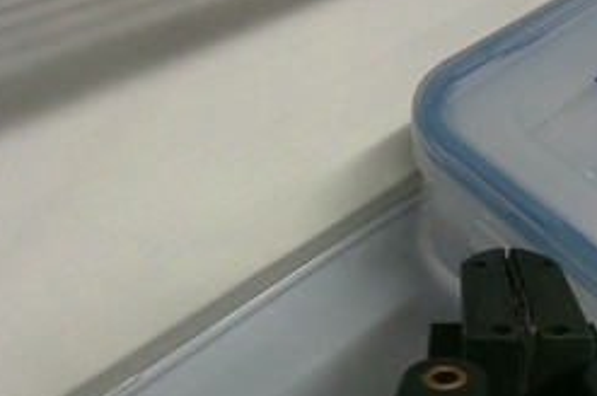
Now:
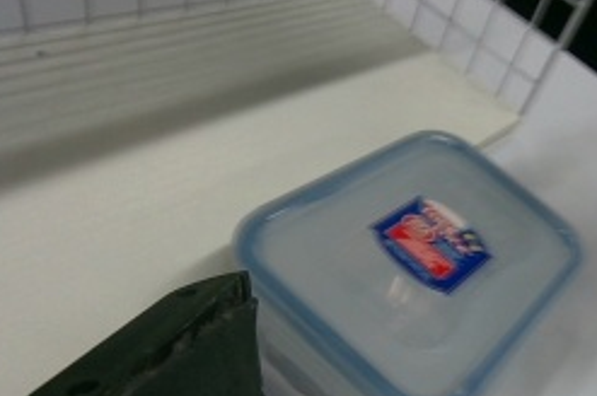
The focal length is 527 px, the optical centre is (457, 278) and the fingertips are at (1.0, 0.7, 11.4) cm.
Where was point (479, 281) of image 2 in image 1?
out of view
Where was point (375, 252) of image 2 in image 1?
out of view
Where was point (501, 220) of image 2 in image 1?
out of view
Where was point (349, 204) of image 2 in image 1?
[561, 51]
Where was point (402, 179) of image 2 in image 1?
out of view
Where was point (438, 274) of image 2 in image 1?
out of view
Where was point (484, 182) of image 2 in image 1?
out of view
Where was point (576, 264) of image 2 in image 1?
out of view
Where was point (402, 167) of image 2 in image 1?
out of view
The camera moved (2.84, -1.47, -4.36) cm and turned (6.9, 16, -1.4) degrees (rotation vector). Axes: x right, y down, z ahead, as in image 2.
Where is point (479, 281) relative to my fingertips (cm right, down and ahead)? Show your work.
In image 1: out of view, so can't triangulate
Depth by eye ≈ 18.6 cm
Right of the camera = (x − centre x) × depth ÷ focal length = (479 − 457) × 18.6 ÷ 527 = 0.8 cm
Down from the camera = (y − centre y) × depth ÷ focal length = (281 − 278) × 18.6 ÷ 527 = 0.1 cm
From the fingertips = (right, down, depth) − fingertips = (0.8, 0.1, 18.6) − (1.0, 0.7, 11.4) = (-0.2, -0.6, 7.2) cm
Between the fingers? no
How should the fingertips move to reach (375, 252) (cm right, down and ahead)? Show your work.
In image 1: out of view, so can't triangulate
Depth by eye ≈ 17.5 cm
Right of the camera = (x − centre x) × depth ÷ focal length = (375 − 457) × 17.5 ÷ 527 = -2.7 cm
Down from the camera = (y − centre y) × depth ÷ focal length = (252 − 278) × 17.5 ÷ 527 = -0.9 cm
From the fingertips = (right, down, depth) − fingertips = (-2.7, -0.9, 17.5) − (1.0, 0.7, 11.4) = (-3.7, -1.6, 6.1) cm
Between the fingers? no
